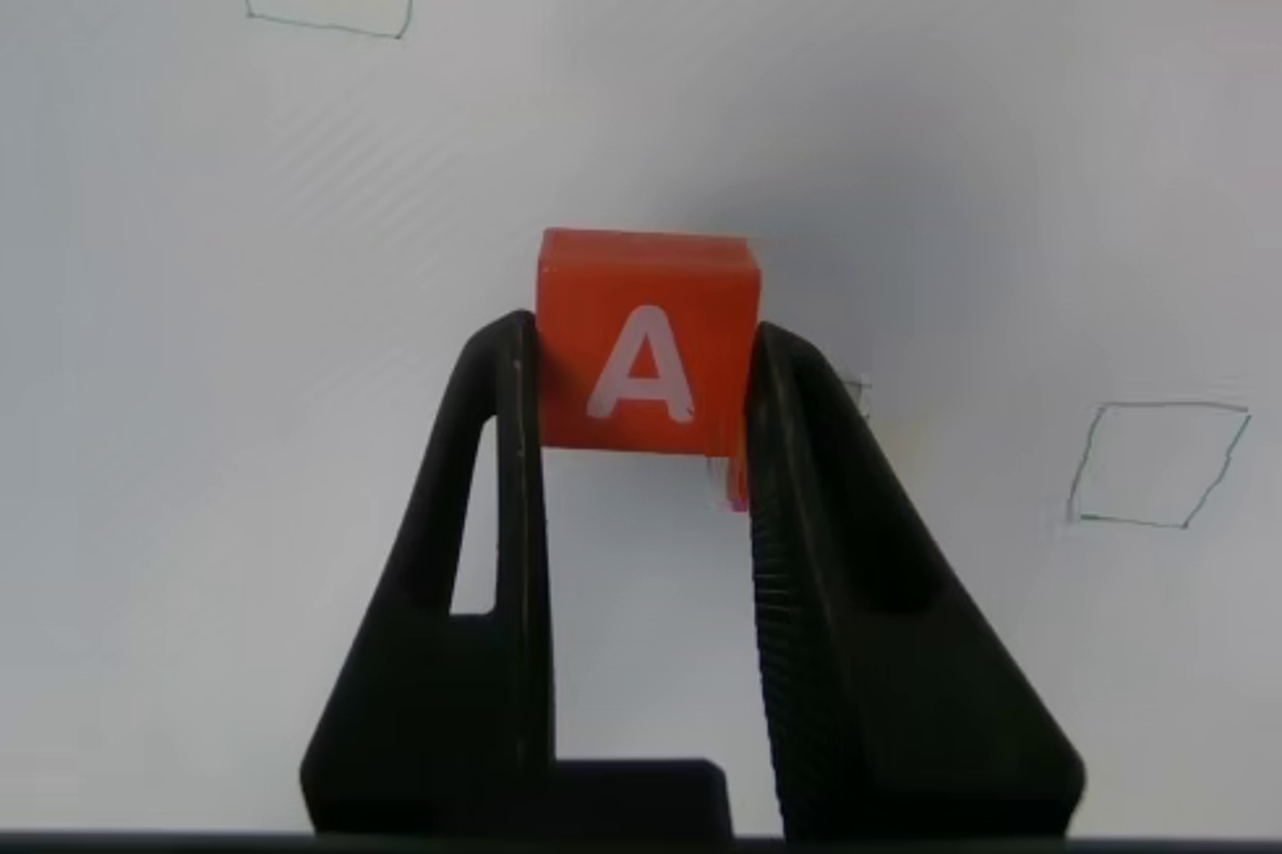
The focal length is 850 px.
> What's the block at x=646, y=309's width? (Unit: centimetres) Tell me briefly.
2.9 cm or so.
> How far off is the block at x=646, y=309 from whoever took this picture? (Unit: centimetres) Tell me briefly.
I'd say 11.5 cm.
